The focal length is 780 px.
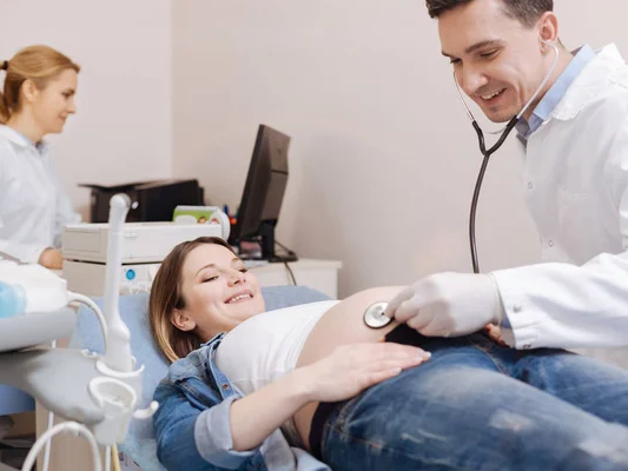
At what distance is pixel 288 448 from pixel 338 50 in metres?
1.83

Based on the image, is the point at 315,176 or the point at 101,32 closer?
the point at 315,176

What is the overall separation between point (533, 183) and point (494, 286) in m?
0.39

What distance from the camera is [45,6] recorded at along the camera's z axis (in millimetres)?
3461

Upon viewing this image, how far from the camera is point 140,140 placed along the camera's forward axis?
3758 mm

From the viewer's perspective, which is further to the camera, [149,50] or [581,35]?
[149,50]

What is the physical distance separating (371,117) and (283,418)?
165cm

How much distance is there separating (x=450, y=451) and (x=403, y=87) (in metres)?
1.71

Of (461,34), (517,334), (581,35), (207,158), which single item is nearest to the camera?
(517,334)

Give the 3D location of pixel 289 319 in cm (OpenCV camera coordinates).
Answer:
(-4, 14, 133)

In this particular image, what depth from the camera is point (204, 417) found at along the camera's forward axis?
1.07 meters

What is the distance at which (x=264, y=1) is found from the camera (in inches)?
122

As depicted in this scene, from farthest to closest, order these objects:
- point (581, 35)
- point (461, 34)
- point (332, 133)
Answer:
point (332, 133) > point (581, 35) > point (461, 34)

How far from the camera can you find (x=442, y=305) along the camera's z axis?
1035mm

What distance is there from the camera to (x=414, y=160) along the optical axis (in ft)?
7.89

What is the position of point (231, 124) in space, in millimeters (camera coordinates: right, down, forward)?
(-353, -476, 3321)

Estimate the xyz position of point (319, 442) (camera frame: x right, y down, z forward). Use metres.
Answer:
(0.01, 0.29, 1.09)

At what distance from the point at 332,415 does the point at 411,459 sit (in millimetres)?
175

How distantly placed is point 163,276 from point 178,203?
1.58 meters

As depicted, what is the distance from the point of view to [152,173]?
3.80 m

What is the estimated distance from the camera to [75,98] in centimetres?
356

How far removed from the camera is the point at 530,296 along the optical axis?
1.08 meters

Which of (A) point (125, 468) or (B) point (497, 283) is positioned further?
(A) point (125, 468)
